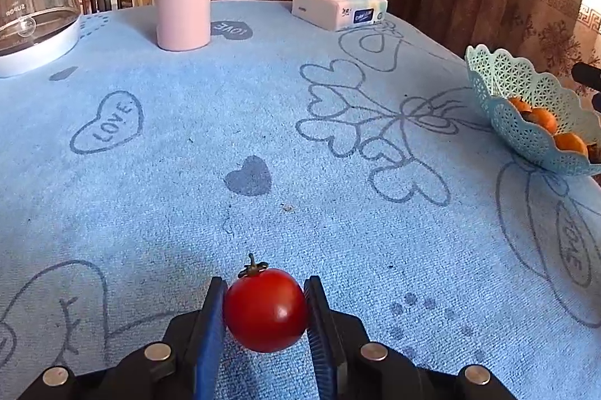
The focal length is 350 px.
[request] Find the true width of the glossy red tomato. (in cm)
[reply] 2.9
